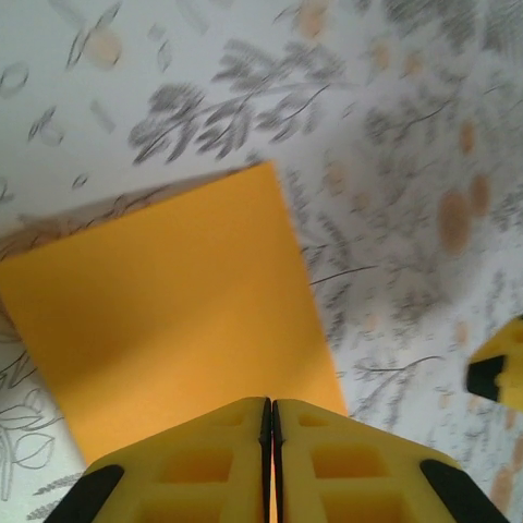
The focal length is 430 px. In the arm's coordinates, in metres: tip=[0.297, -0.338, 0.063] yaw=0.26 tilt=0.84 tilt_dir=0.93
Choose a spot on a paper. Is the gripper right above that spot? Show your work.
Paper: at (162, 294)
Where the gripper would land: (171, 380)
Offset right in the picture ~ -0.004 m
Offset up in the picture ~ 0.026 m
Picture right, in the arm's axes = (cos(yaw), sin(yaw)) = (cos(0.26), sin(0.26)) = (0.966, 0.257)
Picture up, in the arm's axes = (-sin(yaw), cos(yaw)) = (-0.257, 0.966)
Move = offset right * picture right + offset up * picture up = -0.004 * (0.966, 0.257) + 0.026 * (-0.257, 0.966) = (-0.011, 0.024) m
New position = tip + move = (0.297, -0.338) + (-0.011, 0.024) = (0.286, -0.314) m
Distance to move = sqrt((-0.011)**2 + 0.024**2) = 0.026 m
Lined up (within 0.02 m)? 0.026 >= 0.02, so no
